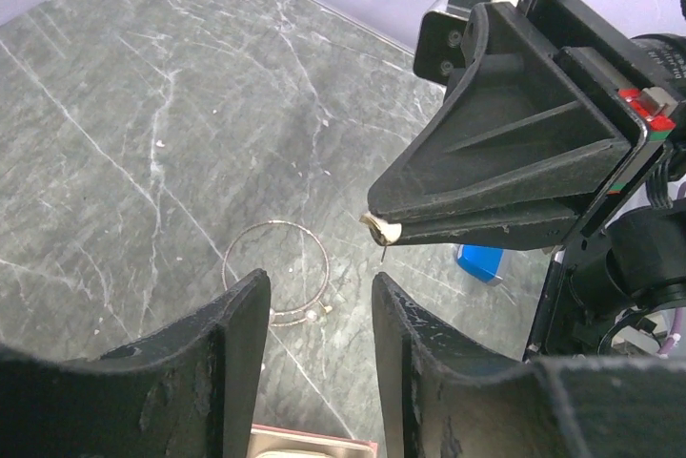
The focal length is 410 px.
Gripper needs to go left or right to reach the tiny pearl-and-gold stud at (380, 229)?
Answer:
right
